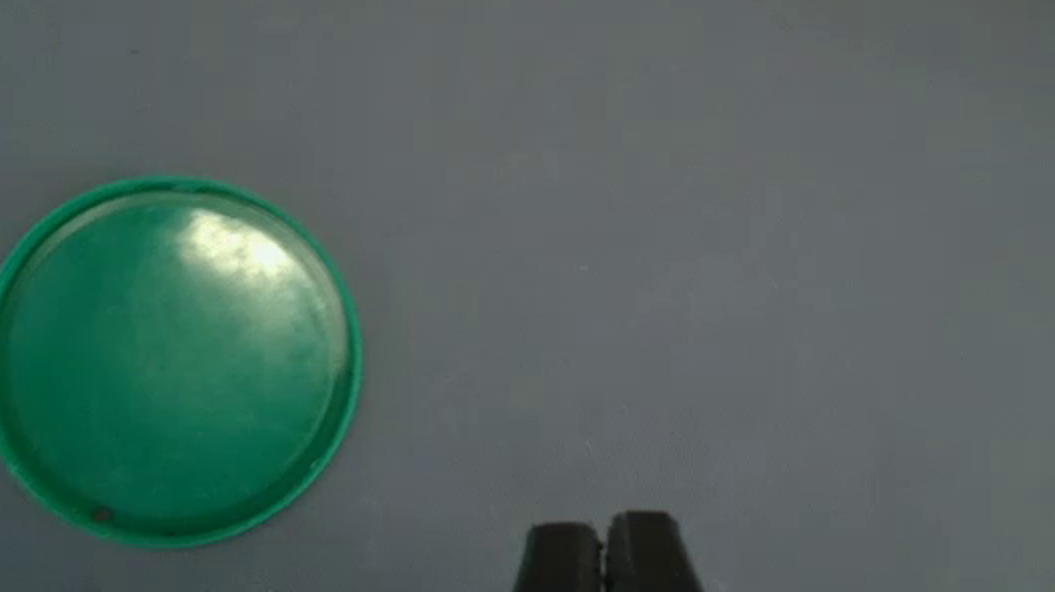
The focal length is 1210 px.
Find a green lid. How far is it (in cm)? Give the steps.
Pixel: (167, 355)
Edge pixels: (33, 493), (299, 227)
Span in the image = √((299 - 33)² + (493 - 227)²) = 376 px
True span ≈ 8.4 cm
Distance from the camera = focal length · true span / span in the image = 1210 · 8.4 / 376 = 27.0 cm
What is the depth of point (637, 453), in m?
0.294
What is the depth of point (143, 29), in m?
0.294
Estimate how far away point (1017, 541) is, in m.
0.298
